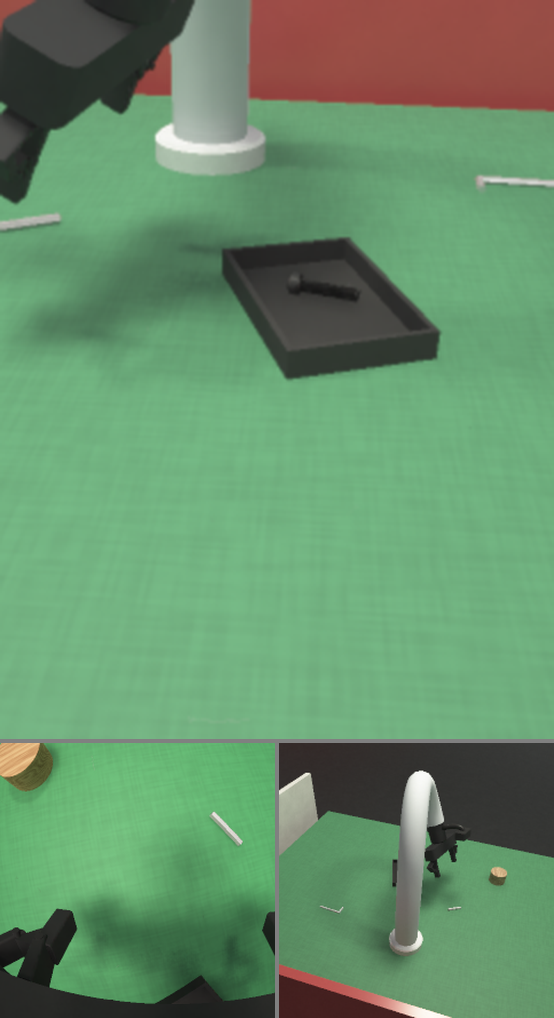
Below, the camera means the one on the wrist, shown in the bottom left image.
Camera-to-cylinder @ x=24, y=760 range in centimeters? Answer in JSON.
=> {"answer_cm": 15.7}
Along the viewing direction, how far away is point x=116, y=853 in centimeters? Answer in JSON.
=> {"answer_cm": 19.6}
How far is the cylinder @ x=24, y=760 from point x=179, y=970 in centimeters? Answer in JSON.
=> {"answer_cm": 24.2}
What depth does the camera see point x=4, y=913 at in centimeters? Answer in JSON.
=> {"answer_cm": 20.1}
